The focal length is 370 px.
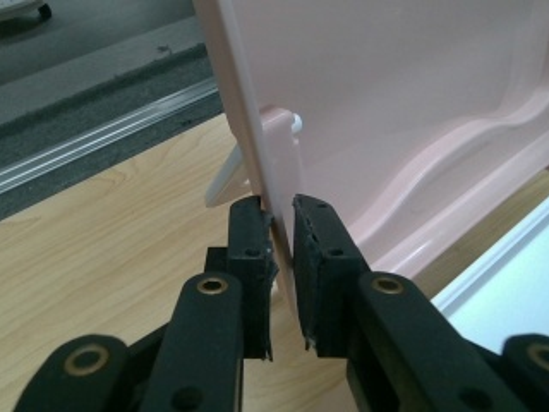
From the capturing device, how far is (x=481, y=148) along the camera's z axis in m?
0.209

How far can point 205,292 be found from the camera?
69 mm

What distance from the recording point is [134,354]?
0.061 meters

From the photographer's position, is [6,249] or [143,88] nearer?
[6,249]

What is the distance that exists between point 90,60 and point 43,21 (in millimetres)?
362

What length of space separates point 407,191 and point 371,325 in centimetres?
12.6

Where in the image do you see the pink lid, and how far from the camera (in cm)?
(433, 102), 19.3 cm

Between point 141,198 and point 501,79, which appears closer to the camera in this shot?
point 501,79

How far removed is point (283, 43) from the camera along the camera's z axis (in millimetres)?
115

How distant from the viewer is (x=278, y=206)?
10.9 centimetres

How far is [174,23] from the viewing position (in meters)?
1.490

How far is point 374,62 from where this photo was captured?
15.8 cm

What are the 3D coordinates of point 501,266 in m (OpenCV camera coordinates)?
(0.172, 0.047, 0.300)

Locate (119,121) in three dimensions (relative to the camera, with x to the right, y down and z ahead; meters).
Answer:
(-0.506, -0.277, 1.165)

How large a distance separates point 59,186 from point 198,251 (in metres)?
0.913

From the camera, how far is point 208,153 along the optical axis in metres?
0.358

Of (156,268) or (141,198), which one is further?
(141,198)

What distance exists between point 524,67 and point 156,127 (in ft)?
3.579
